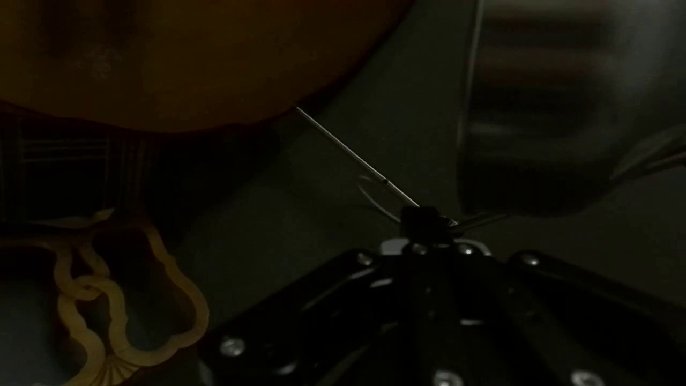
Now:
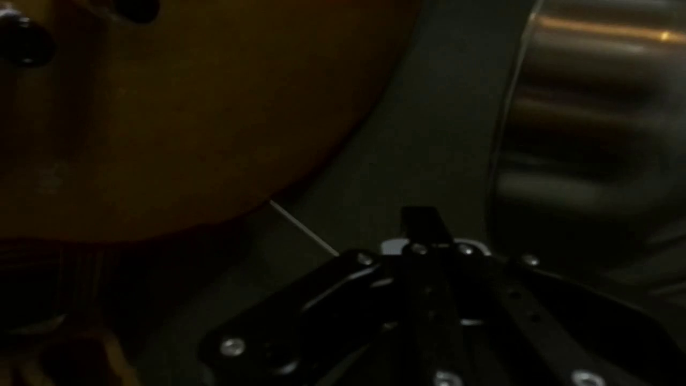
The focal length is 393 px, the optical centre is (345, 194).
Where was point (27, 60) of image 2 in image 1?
out of view
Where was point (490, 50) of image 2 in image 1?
out of view
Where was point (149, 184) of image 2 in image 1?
[187, 79]
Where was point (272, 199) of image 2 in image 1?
[298, 106]
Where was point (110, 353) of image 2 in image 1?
[153, 241]
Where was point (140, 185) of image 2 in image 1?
[179, 79]
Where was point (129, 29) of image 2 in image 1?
out of view
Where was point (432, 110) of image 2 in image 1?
[462, 21]
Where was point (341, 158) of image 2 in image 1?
[367, 70]
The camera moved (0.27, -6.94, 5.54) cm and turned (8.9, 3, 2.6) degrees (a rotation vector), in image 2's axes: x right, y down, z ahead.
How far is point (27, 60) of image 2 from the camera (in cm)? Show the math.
Same point in image 1: out of view, so can't triangulate
Depth ≈ 41.9 cm
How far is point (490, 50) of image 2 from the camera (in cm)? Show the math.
Same point in image 1: out of view, so can't triangulate
Depth ≈ 97.5 cm
